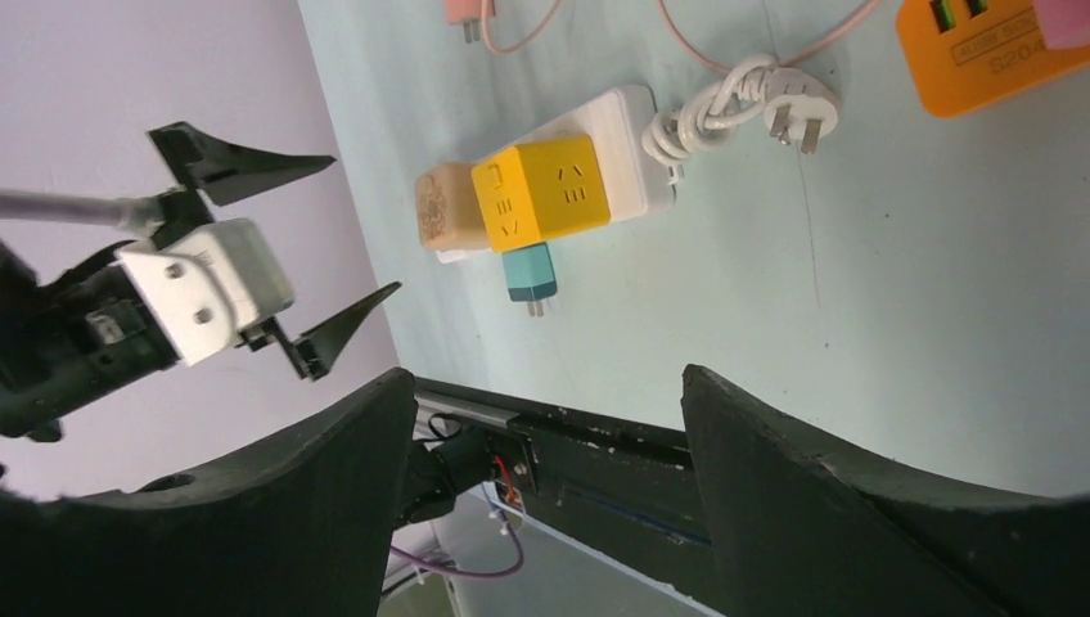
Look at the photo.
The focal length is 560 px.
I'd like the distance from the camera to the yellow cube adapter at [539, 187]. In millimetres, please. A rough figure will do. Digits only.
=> 329
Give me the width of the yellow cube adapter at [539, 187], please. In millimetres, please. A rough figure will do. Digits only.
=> 80
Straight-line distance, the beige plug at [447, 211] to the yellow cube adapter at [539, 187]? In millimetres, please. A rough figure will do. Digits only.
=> 90
